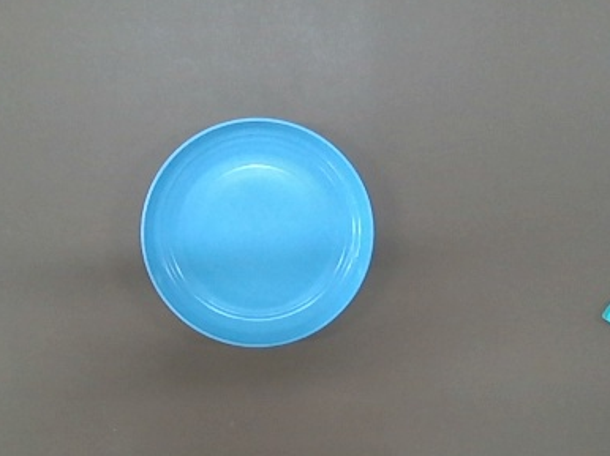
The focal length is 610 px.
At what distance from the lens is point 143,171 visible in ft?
1.724

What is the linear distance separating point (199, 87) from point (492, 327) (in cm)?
34.2

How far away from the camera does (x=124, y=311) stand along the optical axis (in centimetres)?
54.2

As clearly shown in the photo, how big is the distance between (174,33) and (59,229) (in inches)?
7.70

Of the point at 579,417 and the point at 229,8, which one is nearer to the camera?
the point at 229,8

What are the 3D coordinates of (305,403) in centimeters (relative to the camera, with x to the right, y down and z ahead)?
(0.0, 16.6, 57.1)

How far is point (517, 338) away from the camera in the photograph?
1.904ft

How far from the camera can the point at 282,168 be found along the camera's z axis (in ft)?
1.739

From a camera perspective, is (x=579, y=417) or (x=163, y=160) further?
(x=579, y=417)

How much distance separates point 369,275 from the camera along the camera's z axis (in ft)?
1.830

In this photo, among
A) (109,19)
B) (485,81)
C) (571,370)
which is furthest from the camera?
(571,370)

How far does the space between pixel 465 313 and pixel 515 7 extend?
268mm

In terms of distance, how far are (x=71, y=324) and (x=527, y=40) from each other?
1.538 ft

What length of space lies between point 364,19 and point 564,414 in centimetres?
41.3

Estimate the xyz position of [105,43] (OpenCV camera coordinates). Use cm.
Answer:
(-16.7, -15.4, 50.8)

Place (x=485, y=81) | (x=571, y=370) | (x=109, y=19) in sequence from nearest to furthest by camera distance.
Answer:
(x=109, y=19) < (x=485, y=81) < (x=571, y=370)

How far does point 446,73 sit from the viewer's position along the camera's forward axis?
0.538 meters

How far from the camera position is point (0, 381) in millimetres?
541

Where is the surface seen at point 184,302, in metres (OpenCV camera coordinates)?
(-0.106, 0.065, 0.528)

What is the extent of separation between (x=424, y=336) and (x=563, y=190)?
180 millimetres

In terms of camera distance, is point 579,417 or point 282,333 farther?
point 579,417

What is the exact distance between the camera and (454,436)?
0.590 m

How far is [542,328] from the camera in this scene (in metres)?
0.581
